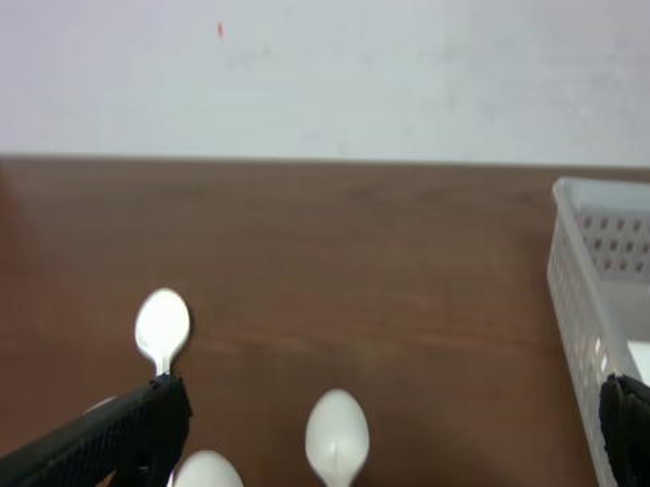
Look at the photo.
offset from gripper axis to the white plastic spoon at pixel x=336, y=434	31 mm to the left, 148 mm down
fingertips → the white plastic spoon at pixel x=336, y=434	191 mm
